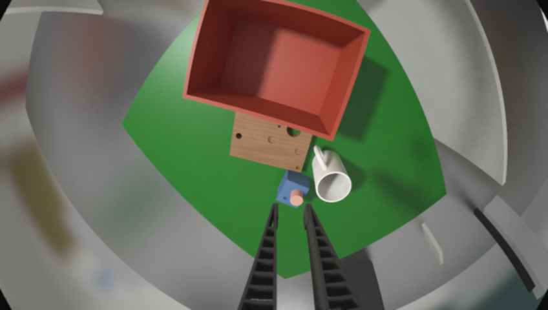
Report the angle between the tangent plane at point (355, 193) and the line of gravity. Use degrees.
90°
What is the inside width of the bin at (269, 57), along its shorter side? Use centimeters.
15.6 cm
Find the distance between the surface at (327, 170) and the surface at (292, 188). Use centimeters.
10.0 cm
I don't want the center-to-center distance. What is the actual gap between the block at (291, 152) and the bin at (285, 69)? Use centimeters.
0.6 cm
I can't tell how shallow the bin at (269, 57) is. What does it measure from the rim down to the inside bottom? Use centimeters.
13.9 cm
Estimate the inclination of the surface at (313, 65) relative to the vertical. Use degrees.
90°
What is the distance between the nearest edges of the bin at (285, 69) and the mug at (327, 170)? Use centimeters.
4.6 cm
